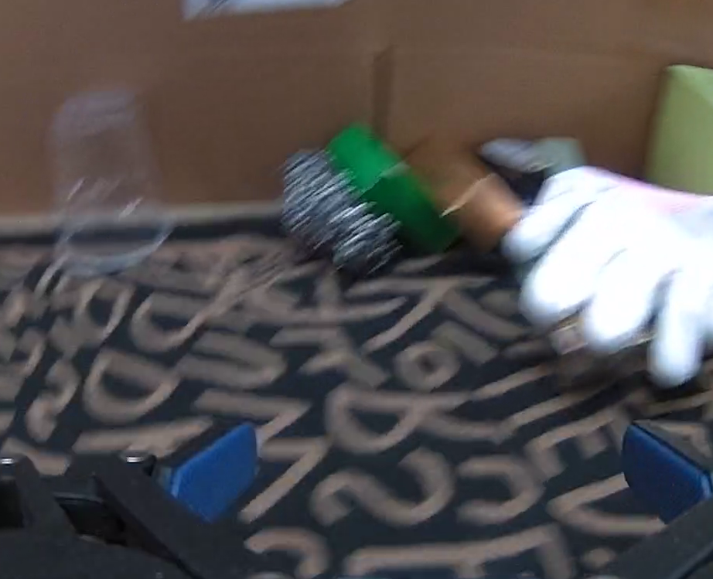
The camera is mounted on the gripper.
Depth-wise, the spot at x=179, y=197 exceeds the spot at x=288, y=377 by four inches.
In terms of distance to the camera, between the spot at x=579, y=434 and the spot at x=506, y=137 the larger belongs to the spot at x=506, y=137.
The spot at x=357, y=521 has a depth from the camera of seven inches.
